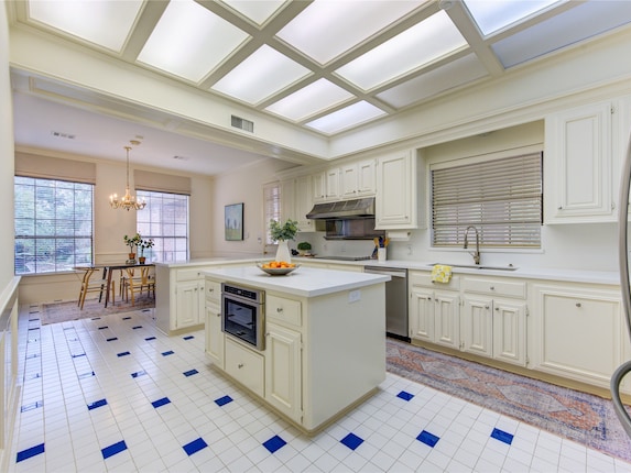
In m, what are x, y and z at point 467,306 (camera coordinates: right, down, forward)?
(1.52, 0.69, 2.75)

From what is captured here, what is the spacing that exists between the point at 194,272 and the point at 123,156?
3.66 metres

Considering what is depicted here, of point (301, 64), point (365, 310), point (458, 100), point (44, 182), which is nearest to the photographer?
point (365, 310)

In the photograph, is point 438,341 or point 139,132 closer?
point 438,341

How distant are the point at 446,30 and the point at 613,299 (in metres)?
2.41

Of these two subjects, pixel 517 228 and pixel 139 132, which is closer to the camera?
pixel 517 228

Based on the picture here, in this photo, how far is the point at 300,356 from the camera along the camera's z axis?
1.78 meters

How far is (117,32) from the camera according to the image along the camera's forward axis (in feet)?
7.58

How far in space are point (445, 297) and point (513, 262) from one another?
2.81ft

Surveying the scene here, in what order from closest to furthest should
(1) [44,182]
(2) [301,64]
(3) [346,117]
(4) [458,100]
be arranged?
(2) [301,64] → (4) [458,100] → (3) [346,117] → (1) [44,182]

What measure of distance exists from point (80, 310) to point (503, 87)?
6.89 metres

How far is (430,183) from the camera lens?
370 cm

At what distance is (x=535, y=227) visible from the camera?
113 inches

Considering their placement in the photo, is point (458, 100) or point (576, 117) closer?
point (576, 117)

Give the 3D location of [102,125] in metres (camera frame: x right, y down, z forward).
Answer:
(-3.01, -1.58, 4.18)

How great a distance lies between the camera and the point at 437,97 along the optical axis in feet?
10.5

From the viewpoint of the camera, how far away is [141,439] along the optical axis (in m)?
1.83

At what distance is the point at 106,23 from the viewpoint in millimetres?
2227

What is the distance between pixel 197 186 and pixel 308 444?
6.87 meters

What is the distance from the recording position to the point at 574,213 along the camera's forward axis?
7.78 feet

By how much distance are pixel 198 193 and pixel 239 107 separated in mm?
4452

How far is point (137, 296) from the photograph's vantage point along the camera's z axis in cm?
625

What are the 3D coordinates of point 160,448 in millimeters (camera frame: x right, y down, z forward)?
(-923, 1270, 1745)
